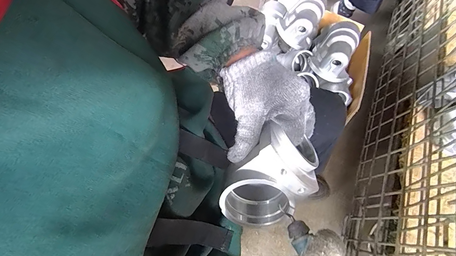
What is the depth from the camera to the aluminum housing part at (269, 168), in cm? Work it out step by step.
Edge pixels: (307, 138), (235, 223)
Actual size across the view ≈ 11.5 cm
Size in the image = √((307 − 235)² + (223 − 138)²) = 111 px
Focal length ≈ 250 px
Distance from the camera = focal length × actual size ÷ size in the image = 250 × 11.5 ÷ 111 = 25.9 cm
